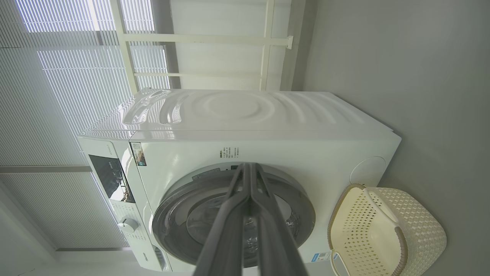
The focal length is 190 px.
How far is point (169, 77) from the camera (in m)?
1.369
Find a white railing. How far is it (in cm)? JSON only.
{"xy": [268, 41], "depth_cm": 120.2}
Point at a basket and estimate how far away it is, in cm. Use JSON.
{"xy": [387, 235], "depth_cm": 57.4}
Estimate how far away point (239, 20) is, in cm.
118.1
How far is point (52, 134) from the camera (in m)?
1.670
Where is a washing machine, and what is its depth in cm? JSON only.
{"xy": [167, 147], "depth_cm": 44.4}
